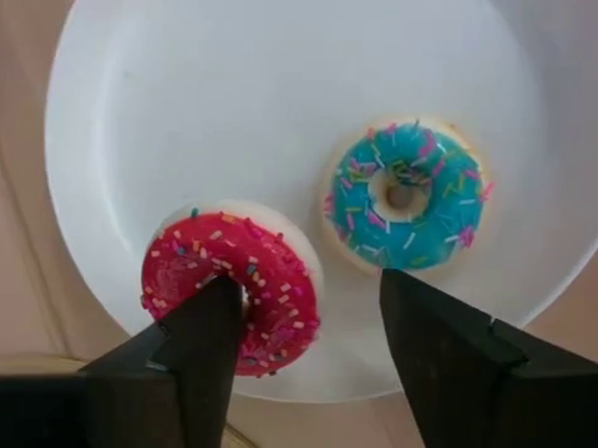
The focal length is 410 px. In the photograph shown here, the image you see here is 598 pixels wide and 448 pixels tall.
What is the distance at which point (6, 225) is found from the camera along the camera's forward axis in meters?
0.19

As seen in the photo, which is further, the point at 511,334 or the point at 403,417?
the point at 403,417

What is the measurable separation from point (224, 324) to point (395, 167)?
6.9cm

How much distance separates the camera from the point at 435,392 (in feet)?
0.26

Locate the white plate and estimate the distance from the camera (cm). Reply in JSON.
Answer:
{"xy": [258, 87], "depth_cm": 15.3}

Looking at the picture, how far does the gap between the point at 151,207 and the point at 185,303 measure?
0.09 metres

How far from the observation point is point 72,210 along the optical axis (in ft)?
0.50

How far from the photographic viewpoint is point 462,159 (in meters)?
0.12

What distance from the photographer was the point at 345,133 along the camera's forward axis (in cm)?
14.2

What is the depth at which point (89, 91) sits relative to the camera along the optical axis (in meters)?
0.16

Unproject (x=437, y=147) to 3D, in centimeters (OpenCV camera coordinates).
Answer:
(3.9, -2.2, 11.6)

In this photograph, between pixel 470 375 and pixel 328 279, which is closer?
pixel 470 375

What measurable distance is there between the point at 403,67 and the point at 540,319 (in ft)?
0.30

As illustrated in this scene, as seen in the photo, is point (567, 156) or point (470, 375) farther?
point (567, 156)

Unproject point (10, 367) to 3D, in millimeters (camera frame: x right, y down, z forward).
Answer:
(-131, 66, 177)

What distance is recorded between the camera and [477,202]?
0.12m

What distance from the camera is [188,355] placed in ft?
0.20

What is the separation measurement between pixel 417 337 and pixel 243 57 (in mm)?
122

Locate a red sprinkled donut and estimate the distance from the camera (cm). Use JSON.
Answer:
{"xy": [280, 281], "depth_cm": 9.4}

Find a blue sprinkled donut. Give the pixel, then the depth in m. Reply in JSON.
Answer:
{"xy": [406, 192], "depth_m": 0.121}
